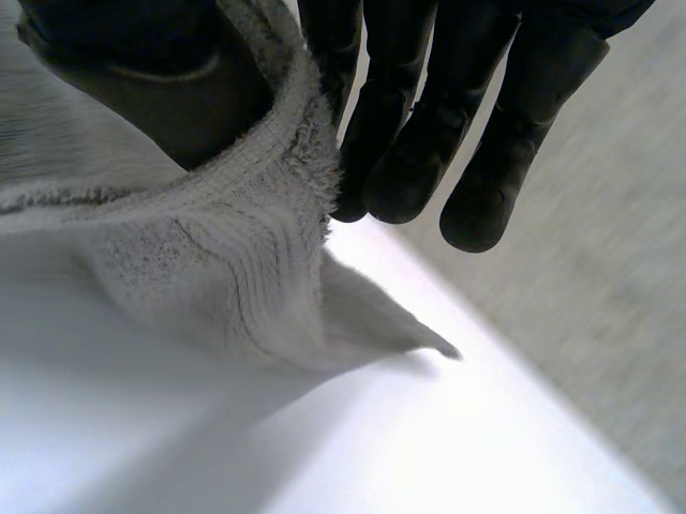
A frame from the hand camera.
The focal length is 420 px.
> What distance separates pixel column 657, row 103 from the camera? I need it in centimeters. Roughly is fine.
That's 48cm.
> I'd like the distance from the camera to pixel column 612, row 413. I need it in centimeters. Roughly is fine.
It's 56cm away.
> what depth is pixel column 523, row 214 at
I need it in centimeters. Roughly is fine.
It's 57cm away.
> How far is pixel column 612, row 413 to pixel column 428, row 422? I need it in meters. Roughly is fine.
It comes to 0.32m.
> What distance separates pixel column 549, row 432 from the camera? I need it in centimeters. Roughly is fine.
The camera is 51cm from pixel column 549, row 432.
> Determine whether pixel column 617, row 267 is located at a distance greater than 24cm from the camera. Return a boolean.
true
